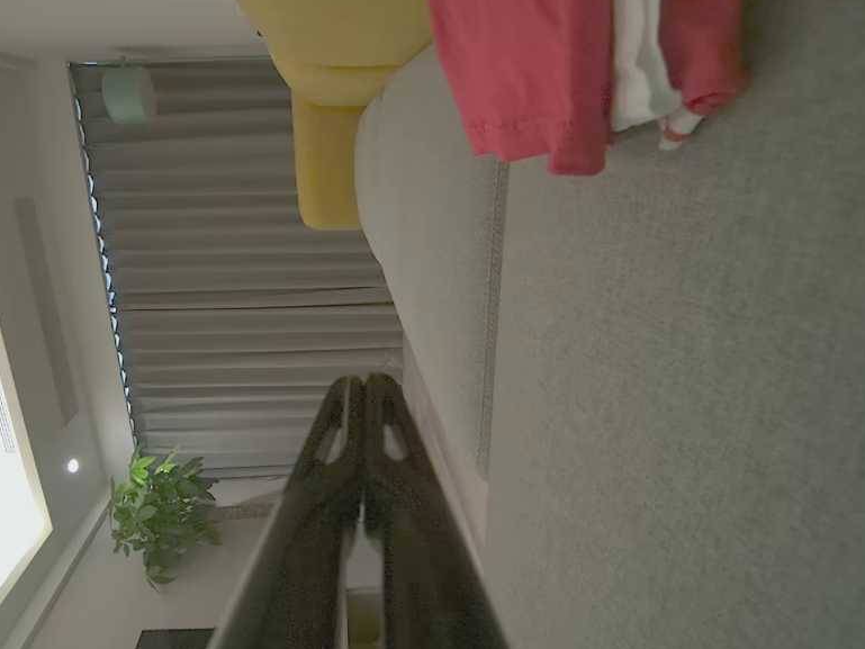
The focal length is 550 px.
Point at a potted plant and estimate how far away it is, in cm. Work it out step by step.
Position in the image: (162, 512)
Opposite edges: (158, 461), (169, 582)
Span in the image = sqrt((169 - 158)^2 + (582 - 461)^2) = 121 px
Actual span: about 74.7 cm
Depth = focal length * actual span / span in the image = 550 * 74.7 / 121 = 339.5 cm
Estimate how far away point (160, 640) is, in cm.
285.8
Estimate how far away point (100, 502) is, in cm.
414.7
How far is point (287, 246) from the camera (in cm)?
374.7
